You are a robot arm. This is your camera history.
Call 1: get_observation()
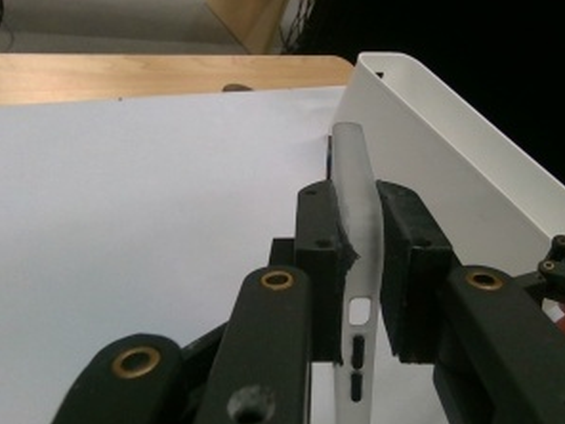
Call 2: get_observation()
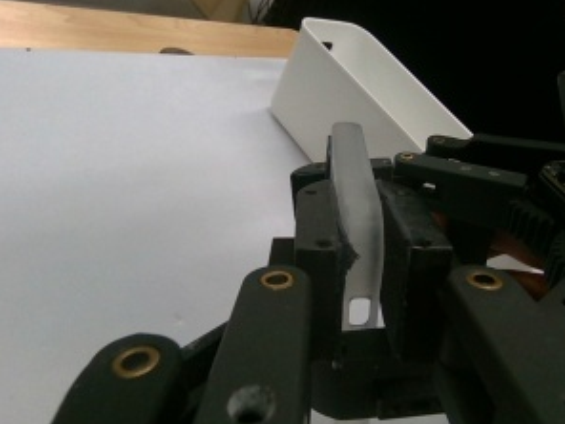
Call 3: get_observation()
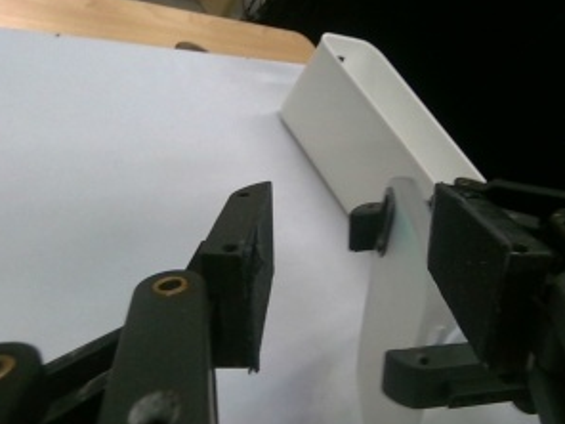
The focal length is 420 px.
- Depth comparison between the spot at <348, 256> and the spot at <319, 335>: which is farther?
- The spot at <348, 256> is more distant.
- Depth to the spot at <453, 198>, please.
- Somewhere near 9.7 centimeters.
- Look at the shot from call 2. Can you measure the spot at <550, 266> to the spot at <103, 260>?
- roughly 22.7 centimeters
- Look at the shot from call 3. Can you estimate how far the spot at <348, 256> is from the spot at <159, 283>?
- 30.1 centimeters or so.
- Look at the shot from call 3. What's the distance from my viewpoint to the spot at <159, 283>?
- It's about 7.7 centimeters away.
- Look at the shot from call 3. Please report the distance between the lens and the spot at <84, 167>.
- Around 28.3 centimeters.
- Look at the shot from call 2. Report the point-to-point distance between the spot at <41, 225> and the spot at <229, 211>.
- My estimate is 12.1 centimeters.
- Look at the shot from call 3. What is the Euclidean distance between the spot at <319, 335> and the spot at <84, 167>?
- Close to 19.8 centimeters.
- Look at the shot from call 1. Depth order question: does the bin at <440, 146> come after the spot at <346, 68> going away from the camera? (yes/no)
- No
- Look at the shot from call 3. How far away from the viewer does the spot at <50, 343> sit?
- 21.1 centimeters or so.
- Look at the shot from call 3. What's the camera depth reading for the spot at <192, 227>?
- Depth: 29.8 centimeters.
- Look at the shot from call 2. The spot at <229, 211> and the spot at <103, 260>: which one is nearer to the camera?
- The spot at <103, 260> is nearer.
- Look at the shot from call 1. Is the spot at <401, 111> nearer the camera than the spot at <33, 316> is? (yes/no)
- No
